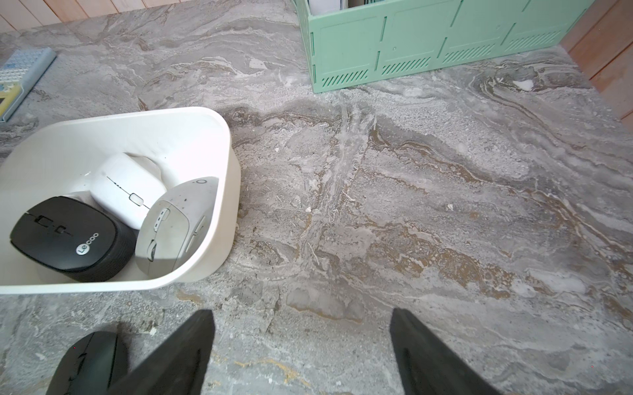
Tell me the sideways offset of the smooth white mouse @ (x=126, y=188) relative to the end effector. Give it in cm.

left by 20.0

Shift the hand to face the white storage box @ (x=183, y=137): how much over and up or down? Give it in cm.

left by 14.9; up by 2.5

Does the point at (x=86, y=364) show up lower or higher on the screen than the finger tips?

lower

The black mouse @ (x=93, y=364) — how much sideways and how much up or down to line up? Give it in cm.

left by 17.6; down by 11.3

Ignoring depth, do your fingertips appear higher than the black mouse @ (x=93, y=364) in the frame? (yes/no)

yes

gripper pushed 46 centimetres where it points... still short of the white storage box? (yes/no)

no

